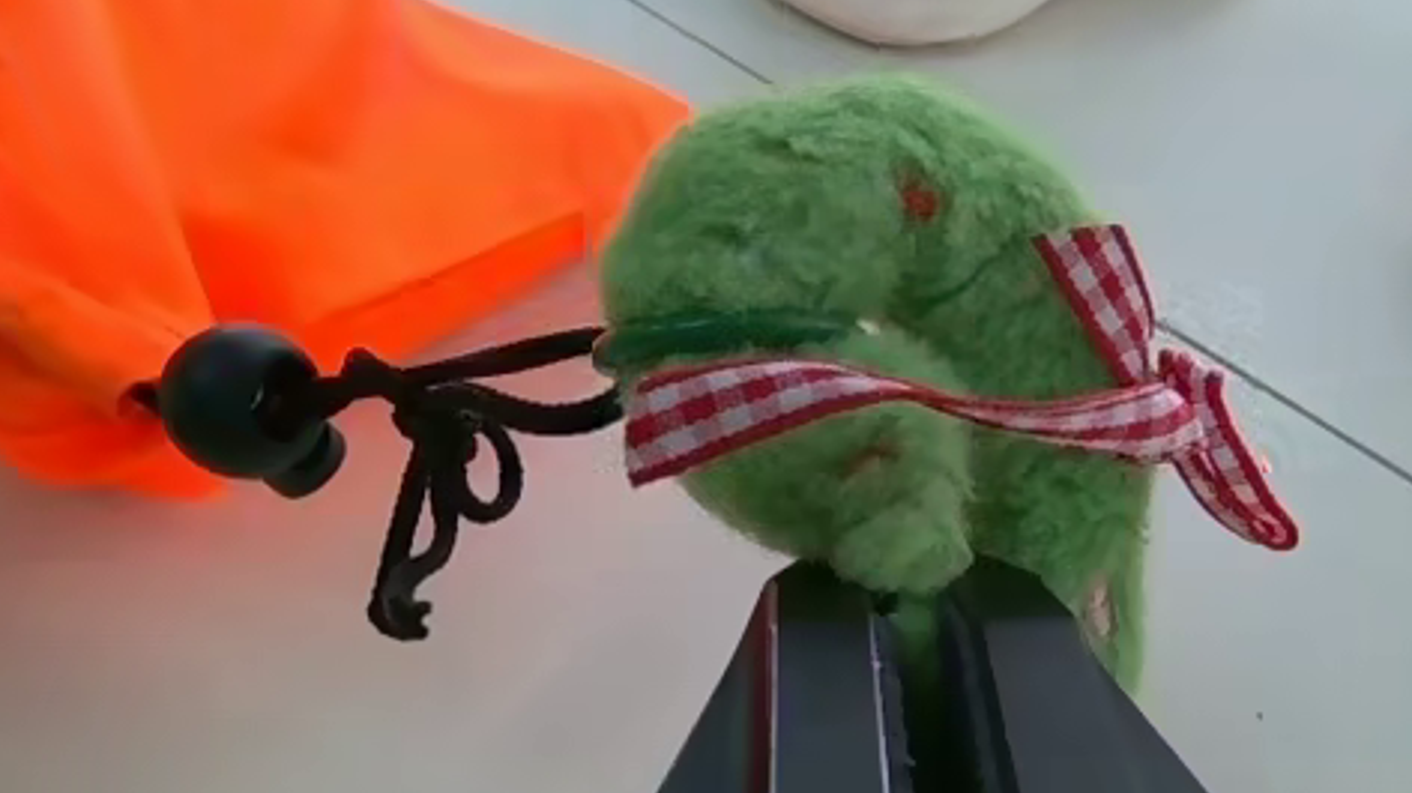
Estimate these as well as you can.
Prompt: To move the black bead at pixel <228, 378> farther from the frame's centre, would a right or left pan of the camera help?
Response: Right.

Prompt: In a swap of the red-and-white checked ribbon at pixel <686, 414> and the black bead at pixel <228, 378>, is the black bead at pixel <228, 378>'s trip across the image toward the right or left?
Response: Right.

